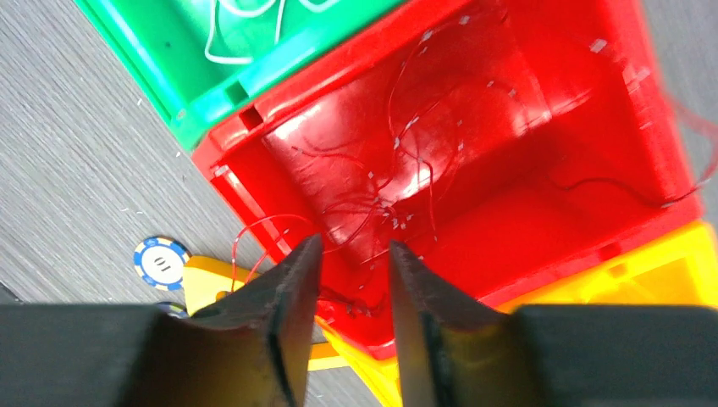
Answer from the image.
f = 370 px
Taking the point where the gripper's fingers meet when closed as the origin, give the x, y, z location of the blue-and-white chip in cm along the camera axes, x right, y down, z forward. (-12.9, 2.1, 9.2)
